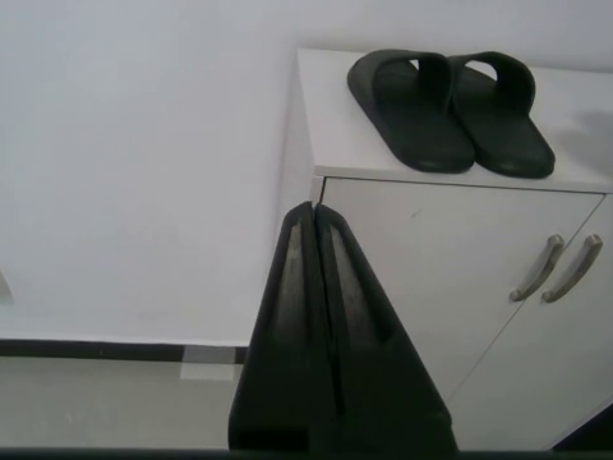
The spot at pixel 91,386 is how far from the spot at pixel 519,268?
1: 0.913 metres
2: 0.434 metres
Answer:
1
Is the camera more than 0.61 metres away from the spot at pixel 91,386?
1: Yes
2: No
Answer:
1
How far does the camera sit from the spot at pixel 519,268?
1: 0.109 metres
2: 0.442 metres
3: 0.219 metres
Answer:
2
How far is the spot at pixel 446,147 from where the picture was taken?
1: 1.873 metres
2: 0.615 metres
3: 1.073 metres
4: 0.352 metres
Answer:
4
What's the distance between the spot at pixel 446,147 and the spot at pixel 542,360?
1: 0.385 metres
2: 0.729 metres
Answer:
1
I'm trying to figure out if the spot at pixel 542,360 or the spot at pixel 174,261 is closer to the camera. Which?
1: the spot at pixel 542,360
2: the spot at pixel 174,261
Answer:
1
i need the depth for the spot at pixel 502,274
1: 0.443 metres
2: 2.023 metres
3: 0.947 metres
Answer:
1
